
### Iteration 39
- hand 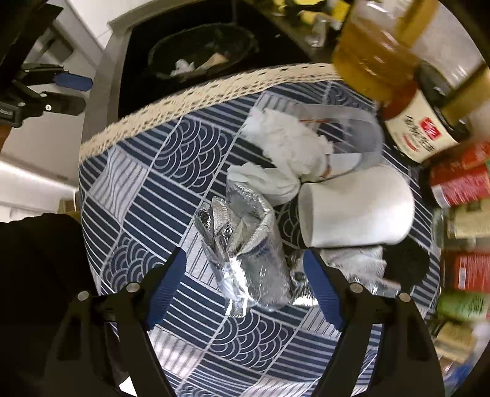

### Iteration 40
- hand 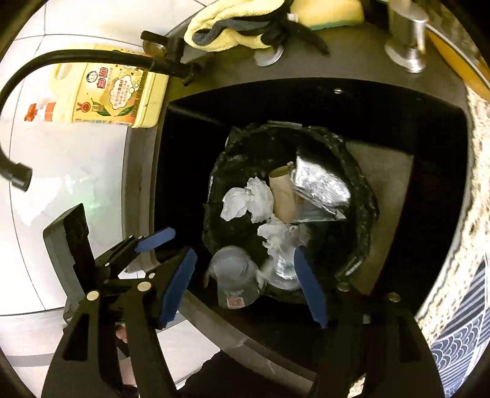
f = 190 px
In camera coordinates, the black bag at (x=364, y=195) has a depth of fifteen centimetres.
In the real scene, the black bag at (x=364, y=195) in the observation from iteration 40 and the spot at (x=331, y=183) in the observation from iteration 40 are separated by four centimetres, point to point.
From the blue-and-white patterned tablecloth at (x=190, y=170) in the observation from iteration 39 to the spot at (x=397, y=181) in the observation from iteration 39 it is twenty centimetres.
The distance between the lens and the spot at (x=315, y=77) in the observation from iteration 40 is thirteen centimetres.
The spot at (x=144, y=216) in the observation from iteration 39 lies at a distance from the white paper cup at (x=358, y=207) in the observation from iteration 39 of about twenty-one centimetres.
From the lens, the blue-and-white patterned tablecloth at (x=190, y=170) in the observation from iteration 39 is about nineteen centimetres away.
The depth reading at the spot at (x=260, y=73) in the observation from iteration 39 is twenty-one centimetres.
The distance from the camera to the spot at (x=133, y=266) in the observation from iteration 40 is thirty-nine centimetres.
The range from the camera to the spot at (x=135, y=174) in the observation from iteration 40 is thirty-four centimetres.
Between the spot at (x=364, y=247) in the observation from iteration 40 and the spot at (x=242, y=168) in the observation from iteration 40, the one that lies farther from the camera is the spot at (x=242, y=168) in the observation from iteration 40.
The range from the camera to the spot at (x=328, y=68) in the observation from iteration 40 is twelve centimetres.
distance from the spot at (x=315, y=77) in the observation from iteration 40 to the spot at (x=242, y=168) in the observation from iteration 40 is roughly twenty centimetres
